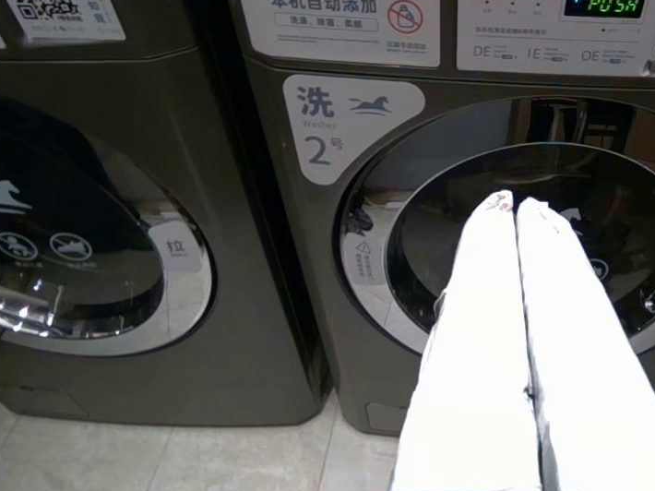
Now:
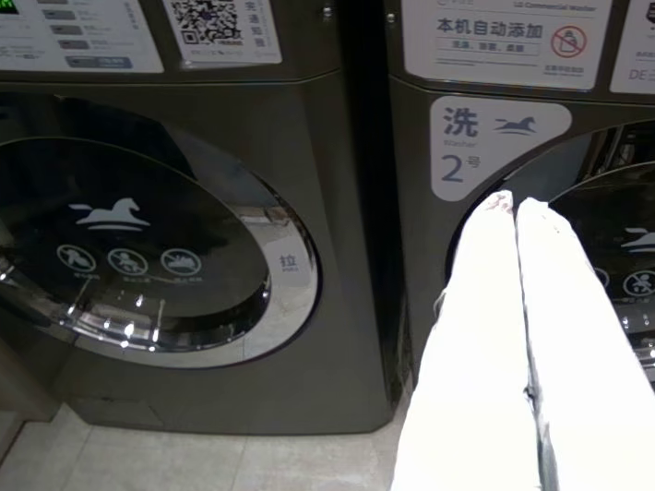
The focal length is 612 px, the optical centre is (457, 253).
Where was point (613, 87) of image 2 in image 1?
[460, 64]
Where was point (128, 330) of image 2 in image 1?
[23, 313]
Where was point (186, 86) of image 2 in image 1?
[34, 62]
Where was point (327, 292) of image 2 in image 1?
[223, 278]
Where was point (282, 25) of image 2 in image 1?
[119, 0]
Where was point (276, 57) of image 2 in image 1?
[119, 34]
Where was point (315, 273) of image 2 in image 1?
[206, 259]
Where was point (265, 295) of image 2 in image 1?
[162, 282]
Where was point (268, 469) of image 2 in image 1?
[192, 460]
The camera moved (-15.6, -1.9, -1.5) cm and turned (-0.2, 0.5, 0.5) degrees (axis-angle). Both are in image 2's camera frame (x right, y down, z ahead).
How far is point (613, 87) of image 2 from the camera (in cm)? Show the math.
Match in image 1: (460, 64)
Lens distortion: small
Corrected for the turn = (460, 64) rotated by (0.2, -0.5, -0.5) degrees = (453, 62)
Disparity in x = 453 - 613 = -160 px
Pixels from centre = 453 - 457 = -4 px
Depth = (focal length × move right - pixels from centre × move ahead) / disparity = (612 × (-15.6) - (-4) × (-1.5)) / (-160) = (-9547.2 - 6) / (-160) = -9553.2 / (-160) = 59.7 cm
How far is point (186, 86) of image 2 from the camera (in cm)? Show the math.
Match in image 1: (34, 62)
Lens distortion: small
Corrected for the turn = (34, 62) rotated by (0.2, -0.5, -0.5) degrees = (24, 62)
Disparity in x = 24 - 186 = -162 px
Pixels from centre = 24 - 457 = -433 px
Depth = (focal length × move right - pixels from centre × move ahead) / disparity = (612 × (-15.6) - (-433) × (-1.5)) / (-162) = (-9547.2 - 649.5) / (-162) = -10196.7 / (-162) = 62.9 cm
